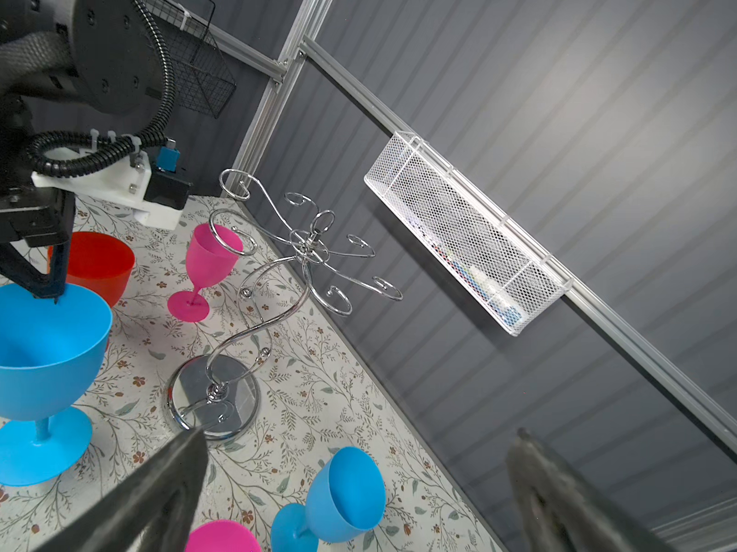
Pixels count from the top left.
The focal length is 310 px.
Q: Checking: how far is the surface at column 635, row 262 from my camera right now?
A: Depth: 51.8 cm.
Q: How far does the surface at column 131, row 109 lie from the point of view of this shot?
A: Estimated at 18.1 cm.
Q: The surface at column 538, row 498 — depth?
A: Close to 8.4 cm.
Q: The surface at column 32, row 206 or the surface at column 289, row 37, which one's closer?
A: the surface at column 32, row 206
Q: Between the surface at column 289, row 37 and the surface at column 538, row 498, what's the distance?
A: About 96.4 cm.
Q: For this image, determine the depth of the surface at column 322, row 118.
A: That's 80.3 cm.
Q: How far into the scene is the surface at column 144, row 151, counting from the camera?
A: It's about 22.5 cm away.
